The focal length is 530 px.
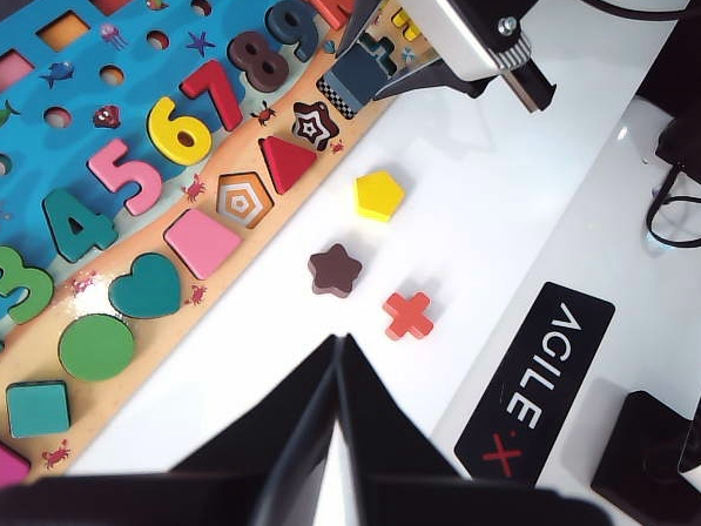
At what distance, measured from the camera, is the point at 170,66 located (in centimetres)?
39.8

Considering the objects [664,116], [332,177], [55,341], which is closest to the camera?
[55,341]

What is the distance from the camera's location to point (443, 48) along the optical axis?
23.0 centimetres

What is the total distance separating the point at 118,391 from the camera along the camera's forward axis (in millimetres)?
342

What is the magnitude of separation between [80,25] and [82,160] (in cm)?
10.1

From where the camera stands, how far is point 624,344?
488 millimetres

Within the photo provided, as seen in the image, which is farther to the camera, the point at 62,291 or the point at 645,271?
the point at 645,271

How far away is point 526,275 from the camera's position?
0.47m

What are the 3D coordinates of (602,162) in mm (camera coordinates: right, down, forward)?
(266, -106, 556)

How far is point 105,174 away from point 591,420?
42.8 centimetres

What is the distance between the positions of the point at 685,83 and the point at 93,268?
64.1 cm

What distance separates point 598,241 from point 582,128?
0.373 ft

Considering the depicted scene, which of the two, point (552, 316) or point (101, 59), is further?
point (552, 316)

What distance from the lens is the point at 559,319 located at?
479 mm

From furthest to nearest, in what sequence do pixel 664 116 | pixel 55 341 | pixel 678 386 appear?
1. pixel 664 116
2. pixel 678 386
3. pixel 55 341

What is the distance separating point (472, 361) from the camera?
0.42 meters

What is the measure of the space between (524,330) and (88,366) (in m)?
0.34

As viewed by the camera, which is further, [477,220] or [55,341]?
[477,220]

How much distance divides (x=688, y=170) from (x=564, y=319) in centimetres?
25.4

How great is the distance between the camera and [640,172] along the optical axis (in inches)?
22.36

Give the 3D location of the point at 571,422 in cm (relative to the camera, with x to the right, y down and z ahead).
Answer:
(18.9, 13.6, 45.0)

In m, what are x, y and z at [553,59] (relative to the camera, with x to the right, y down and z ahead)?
(0.210, -0.210, 0.549)

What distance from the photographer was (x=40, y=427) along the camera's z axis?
12.53 inches
